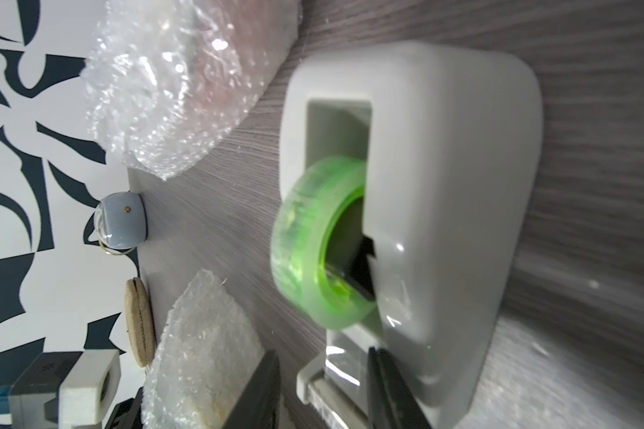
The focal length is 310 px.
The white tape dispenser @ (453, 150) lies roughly 7.1 centimetres from the fingertips.
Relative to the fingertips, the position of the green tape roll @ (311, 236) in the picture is higher.
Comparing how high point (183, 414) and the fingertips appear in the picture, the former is lower.
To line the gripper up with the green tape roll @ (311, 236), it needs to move 0.6 centimetres to the left.
